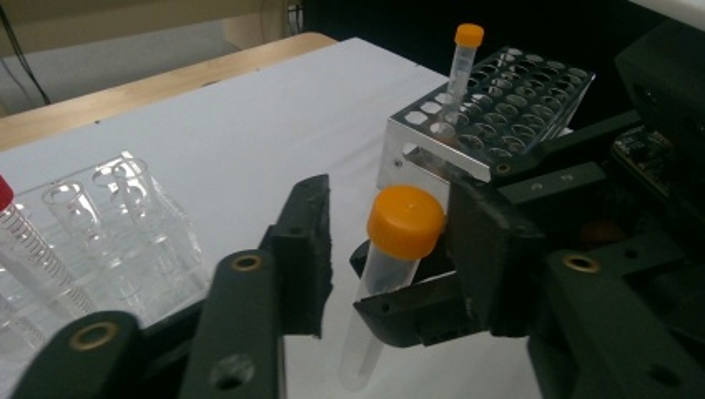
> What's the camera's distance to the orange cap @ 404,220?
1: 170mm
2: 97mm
2
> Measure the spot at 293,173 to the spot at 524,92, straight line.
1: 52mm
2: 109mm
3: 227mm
3
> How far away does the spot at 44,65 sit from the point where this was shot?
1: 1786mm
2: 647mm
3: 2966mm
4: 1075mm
1
